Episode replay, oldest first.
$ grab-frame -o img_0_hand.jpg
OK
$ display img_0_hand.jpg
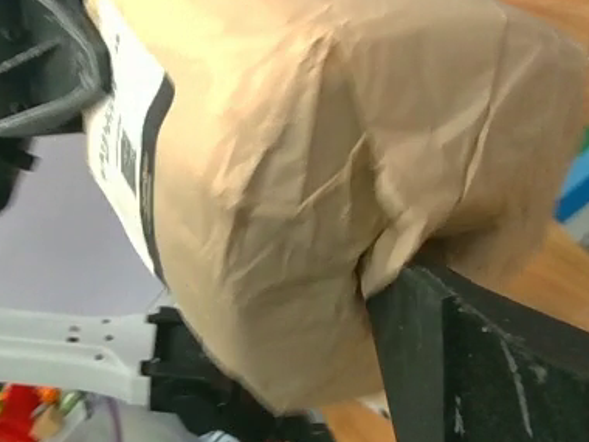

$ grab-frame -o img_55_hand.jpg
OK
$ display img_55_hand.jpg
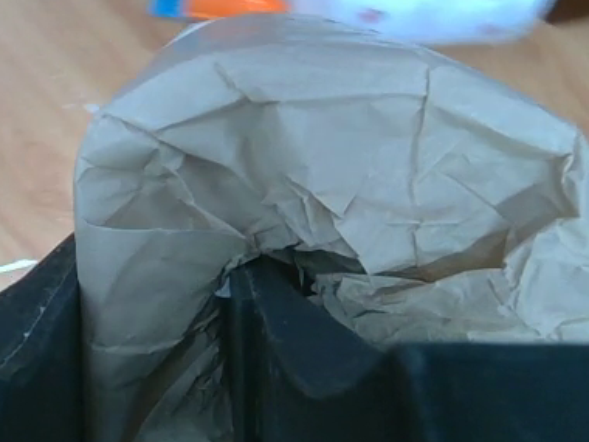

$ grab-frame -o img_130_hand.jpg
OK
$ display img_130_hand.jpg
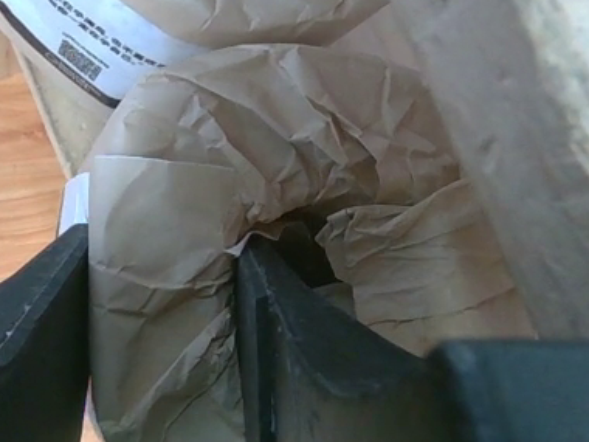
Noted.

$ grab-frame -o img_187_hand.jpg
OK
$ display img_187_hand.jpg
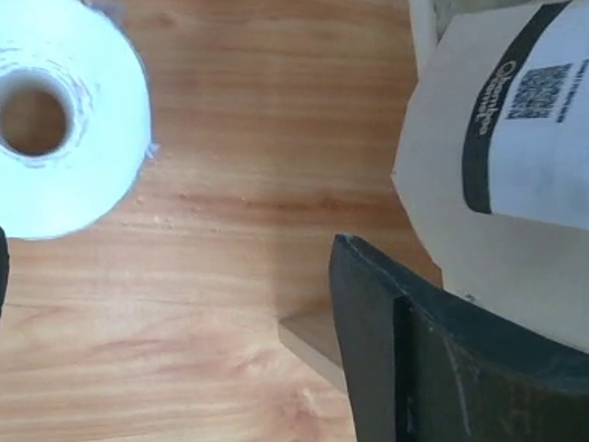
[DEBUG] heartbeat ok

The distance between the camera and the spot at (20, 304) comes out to 15.2 in.
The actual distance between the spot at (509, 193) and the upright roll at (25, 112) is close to 8.7 in.
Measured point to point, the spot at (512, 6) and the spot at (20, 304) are 12.3 in apart.
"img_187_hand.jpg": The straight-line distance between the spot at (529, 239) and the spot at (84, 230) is 11.4 in.
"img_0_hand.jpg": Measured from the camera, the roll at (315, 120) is 4.7 in away.
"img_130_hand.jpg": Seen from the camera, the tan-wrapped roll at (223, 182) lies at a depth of 4.8 in.
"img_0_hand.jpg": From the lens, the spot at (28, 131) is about 9.1 in away.
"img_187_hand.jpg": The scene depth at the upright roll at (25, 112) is 11.6 in.
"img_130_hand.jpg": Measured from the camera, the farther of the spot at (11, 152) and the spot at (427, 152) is the spot at (11, 152).
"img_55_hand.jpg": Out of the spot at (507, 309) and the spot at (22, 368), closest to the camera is the spot at (22, 368).
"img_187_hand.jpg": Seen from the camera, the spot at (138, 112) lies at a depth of 11.4 in.
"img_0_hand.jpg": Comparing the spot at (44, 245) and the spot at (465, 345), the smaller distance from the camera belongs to the spot at (465, 345).
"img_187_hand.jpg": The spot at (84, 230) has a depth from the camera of 15.6 in.
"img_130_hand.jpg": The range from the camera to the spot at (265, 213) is 5.1 in.
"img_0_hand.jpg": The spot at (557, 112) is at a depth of 5.6 in.
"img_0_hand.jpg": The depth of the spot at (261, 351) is 5.9 in.
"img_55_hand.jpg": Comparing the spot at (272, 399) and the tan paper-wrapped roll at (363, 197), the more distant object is the tan paper-wrapped roll at (363, 197).
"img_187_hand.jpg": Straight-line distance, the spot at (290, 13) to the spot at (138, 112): 7.1 in.
